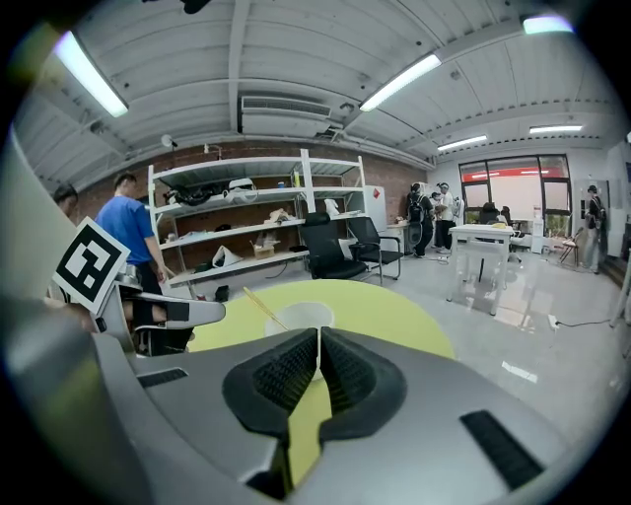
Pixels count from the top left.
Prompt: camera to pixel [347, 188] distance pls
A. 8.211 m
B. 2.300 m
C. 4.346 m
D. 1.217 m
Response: B. 2.300 m

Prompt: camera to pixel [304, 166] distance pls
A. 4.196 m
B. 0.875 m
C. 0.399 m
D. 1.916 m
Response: D. 1.916 m

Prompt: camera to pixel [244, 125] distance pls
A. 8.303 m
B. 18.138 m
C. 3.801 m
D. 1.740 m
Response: D. 1.740 m

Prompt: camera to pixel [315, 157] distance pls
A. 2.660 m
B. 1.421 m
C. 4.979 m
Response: A. 2.660 m

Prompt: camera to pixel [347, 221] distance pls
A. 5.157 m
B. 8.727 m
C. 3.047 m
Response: C. 3.047 m

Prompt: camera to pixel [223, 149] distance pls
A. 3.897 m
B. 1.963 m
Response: B. 1.963 m

